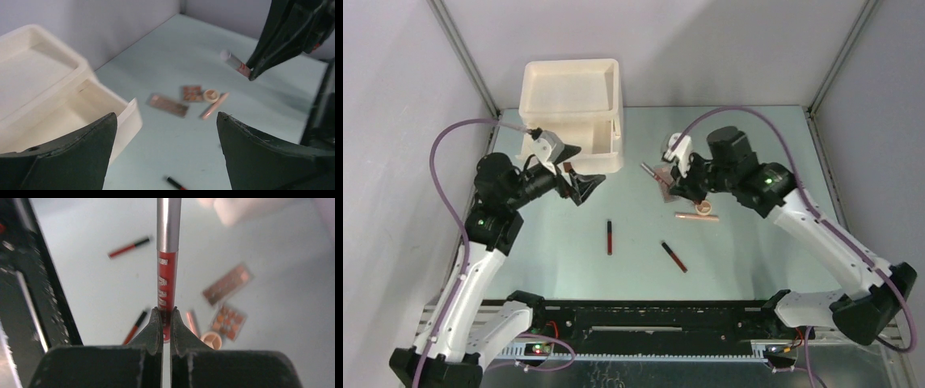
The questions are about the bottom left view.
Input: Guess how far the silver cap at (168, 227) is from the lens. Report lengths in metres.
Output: Approximately 0.093 meters
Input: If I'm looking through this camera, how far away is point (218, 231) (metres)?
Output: Approximately 0.439 meters
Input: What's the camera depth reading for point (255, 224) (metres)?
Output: Approximately 0.451 meters
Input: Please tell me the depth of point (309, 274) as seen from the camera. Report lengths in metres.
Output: Approximately 0.452 meters
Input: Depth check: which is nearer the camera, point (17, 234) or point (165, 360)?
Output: Point (165, 360)
